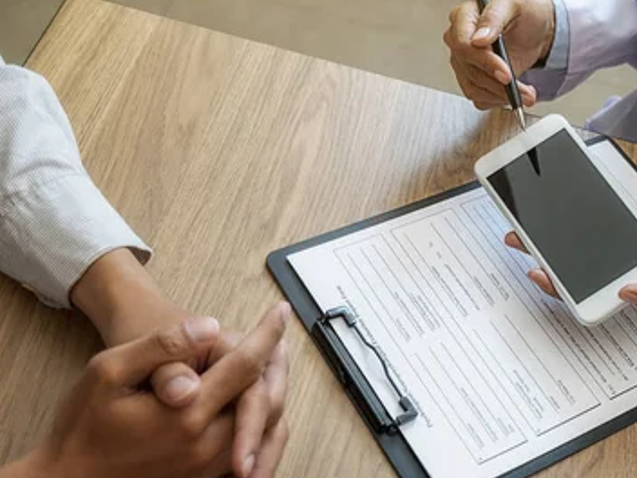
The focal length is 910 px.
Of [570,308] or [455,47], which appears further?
[455,47]

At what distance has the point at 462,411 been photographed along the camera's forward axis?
66 centimetres

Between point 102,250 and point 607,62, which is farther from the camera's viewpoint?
point 607,62

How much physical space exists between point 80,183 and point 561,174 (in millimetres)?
391

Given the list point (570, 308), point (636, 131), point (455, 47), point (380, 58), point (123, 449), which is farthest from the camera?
point (380, 58)

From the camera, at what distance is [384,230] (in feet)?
2.49

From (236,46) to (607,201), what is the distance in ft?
1.23

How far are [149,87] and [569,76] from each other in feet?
1.50

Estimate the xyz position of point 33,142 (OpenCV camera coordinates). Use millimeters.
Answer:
(-215, -73, 711)

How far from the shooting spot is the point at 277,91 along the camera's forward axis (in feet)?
2.77

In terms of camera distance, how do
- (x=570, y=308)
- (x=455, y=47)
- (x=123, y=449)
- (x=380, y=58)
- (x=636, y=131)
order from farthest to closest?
(x=380, y=58) → (x=636, y=131) → (x=455, y=47) → (x=570, y=308) → (x=123, y=449)

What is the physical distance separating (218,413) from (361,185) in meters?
0.27

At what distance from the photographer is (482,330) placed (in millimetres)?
708

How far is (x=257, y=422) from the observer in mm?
596

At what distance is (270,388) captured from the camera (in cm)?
62

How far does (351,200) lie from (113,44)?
10.7 inches

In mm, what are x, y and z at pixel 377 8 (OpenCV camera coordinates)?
(125, -488, 1930)

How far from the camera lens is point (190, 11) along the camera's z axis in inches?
73.9

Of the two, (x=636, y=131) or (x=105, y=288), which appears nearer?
(x=105, y=288)

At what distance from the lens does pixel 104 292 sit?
67 centimetres

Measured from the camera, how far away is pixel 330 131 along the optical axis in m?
0.82

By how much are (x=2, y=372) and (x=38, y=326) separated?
44 millimetres

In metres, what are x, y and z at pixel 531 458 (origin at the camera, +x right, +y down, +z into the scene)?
(0.15, 0.16, 0.65)
